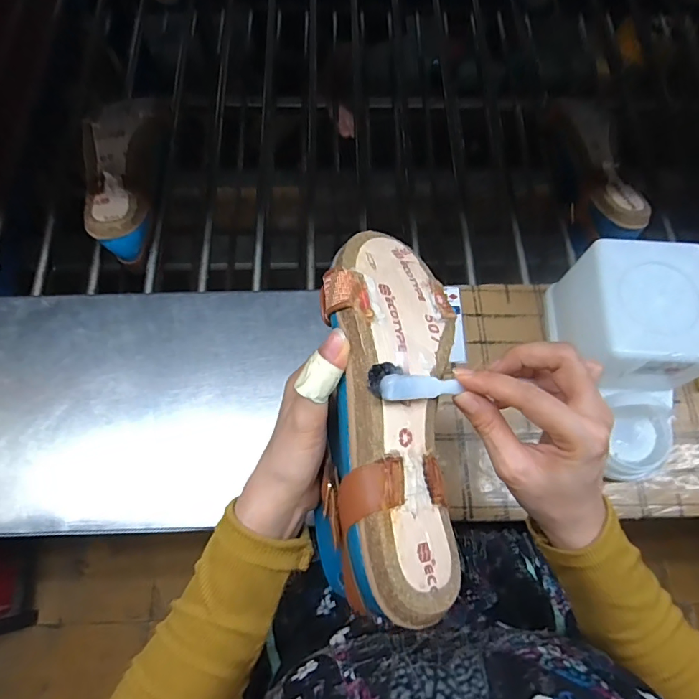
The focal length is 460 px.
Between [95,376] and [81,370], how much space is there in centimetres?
1.5

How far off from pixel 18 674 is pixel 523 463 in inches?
52.46

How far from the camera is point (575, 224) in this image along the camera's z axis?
22.73 inches

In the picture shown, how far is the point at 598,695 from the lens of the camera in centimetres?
21.0

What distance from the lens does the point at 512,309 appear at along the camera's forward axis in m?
0.486

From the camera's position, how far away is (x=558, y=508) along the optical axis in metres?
0.271

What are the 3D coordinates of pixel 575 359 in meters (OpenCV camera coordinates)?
(0.127, 0.005, 0.260)

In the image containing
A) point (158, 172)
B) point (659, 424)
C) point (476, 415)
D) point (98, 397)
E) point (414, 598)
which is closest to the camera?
point (414, 598)

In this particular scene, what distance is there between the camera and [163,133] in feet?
1.963

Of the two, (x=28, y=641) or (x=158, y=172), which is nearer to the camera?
(x=158, y=172)

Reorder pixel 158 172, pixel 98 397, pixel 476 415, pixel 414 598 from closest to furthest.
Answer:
pixel 414 598 → pixel 476 415 → pixel 98 397 → pixel 158 172

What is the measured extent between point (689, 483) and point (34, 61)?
0.990 m

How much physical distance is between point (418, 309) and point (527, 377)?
0.271ft

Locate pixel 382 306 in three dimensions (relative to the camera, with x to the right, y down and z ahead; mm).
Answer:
(20, -26, 276)

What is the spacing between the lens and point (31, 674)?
1055mm

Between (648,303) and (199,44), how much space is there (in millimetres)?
939

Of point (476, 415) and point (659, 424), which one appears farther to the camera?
point (659, 424)

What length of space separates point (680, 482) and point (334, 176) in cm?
78.4

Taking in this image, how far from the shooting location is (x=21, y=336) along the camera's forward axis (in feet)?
1.551

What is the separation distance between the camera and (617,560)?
0.290 metres

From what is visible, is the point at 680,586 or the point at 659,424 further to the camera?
the point at 680,586

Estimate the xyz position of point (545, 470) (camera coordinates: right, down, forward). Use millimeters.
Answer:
(112, 69, 266)

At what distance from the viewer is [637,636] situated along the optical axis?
11.64 inches
